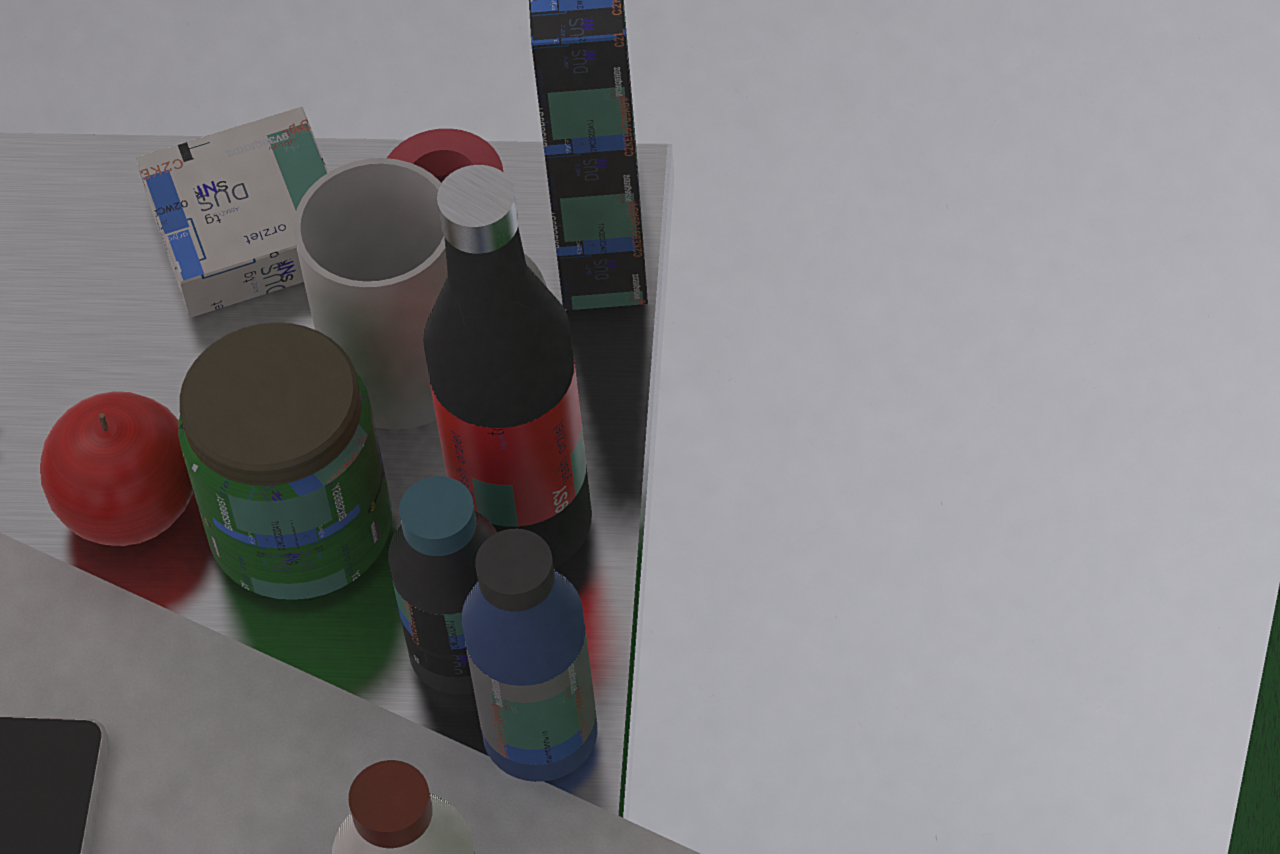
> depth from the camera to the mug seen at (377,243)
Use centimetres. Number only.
156
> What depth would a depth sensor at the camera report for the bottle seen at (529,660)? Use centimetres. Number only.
138
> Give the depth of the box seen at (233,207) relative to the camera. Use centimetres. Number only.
160
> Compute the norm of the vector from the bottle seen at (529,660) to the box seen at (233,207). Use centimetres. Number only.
33
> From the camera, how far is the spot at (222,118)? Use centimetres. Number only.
280
